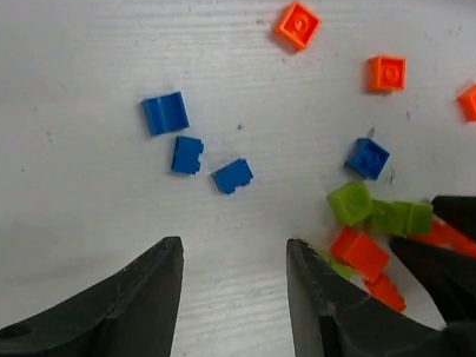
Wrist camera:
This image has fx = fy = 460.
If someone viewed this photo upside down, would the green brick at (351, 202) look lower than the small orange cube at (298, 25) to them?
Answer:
no
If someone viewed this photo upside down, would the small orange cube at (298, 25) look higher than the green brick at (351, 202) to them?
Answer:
no
